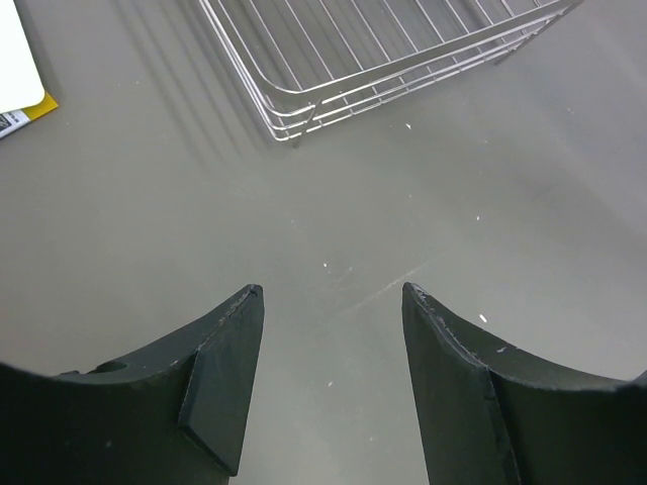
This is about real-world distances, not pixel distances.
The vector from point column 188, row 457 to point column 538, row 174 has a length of 39.7 centimeters.
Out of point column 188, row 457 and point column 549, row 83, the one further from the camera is point column 549, row 83.
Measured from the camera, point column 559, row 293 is 35.5 centimeters away.
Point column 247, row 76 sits 34.6 centimeters from the camera.
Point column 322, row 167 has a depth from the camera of 34.4 centimeters.
